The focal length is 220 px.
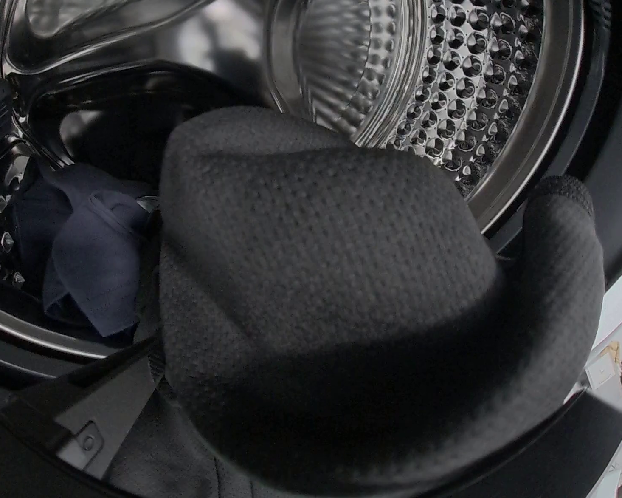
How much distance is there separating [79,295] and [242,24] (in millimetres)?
223

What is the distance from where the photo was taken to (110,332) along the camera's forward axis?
81mm

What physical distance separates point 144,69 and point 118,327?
208 mm

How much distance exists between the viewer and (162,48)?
0.112 m

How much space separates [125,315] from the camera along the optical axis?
0.285 ft

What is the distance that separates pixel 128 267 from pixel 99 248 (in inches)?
0.74

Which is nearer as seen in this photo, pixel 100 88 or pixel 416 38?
pixel 100 88

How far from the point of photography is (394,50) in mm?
220

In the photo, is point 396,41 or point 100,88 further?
point 396,41

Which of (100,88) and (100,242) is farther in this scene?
(100,88)

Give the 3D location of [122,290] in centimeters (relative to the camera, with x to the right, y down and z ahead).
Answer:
(-9.3, 2.4, 8.6)

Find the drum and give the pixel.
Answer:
(464, 24)

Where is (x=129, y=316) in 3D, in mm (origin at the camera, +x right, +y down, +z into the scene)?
(-90, 38, 88)

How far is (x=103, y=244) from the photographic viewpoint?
82mm

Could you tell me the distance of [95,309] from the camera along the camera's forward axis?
3.05 inches

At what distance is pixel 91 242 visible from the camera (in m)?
0.079

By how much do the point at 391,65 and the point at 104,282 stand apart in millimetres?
375

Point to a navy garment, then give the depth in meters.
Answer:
(93, 253), 0.079 meters

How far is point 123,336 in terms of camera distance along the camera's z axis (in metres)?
0.088
